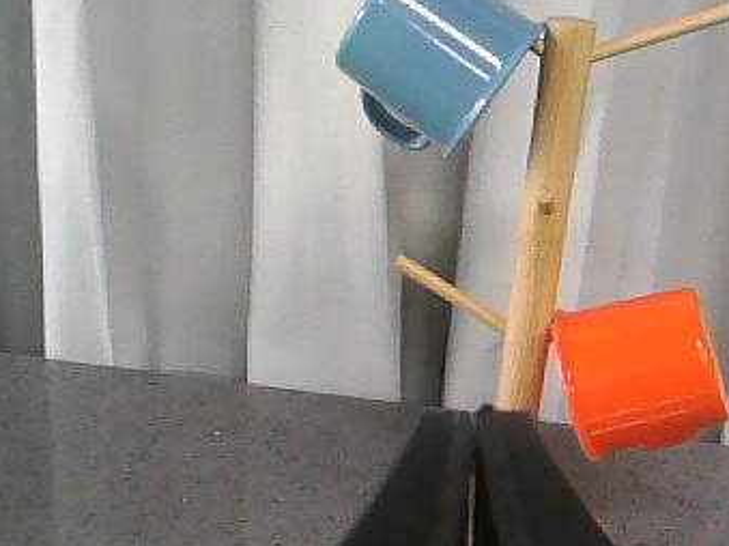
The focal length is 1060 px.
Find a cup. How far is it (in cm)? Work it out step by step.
Position in the image: (435, 44)
Opposite edges: (359, 11), (490, 98)
Size in the image = √((490 - 359)² + (98 - 11)²) = 157 px
Physical size ≈ 6.7 cm
Depth = focal length × physical size / size in the image = 1060 × 6.7 / 157 = 45.2 cm
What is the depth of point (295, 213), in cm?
67.0
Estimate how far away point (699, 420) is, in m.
0.49
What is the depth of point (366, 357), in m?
0.69
